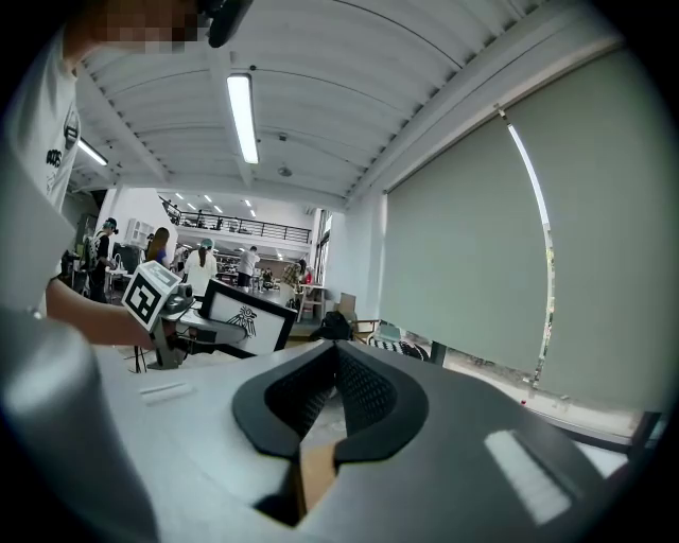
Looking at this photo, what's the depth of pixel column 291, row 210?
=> 4.79 metres
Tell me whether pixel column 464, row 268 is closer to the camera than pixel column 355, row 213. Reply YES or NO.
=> YES
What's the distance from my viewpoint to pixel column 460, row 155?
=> 1.05 metres
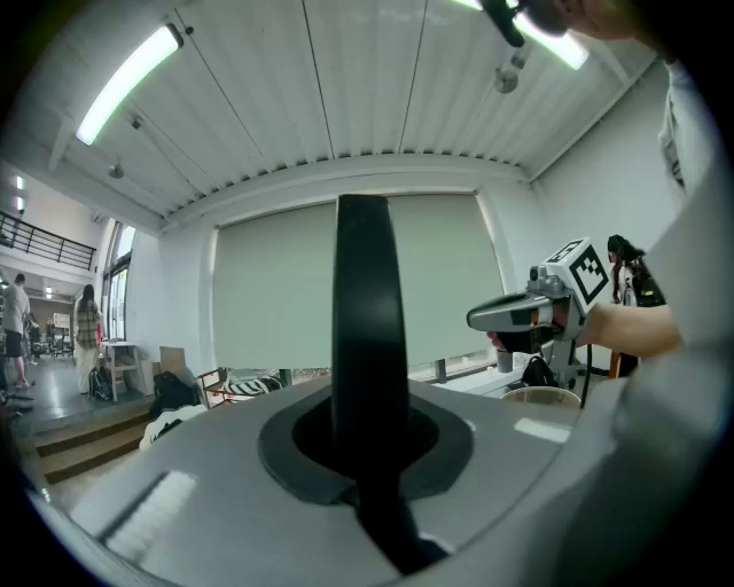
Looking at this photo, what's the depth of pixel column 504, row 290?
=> 1.73 metres
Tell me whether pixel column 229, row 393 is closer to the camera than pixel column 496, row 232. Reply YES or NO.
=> YES
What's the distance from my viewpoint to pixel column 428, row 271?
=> 1.77 metres
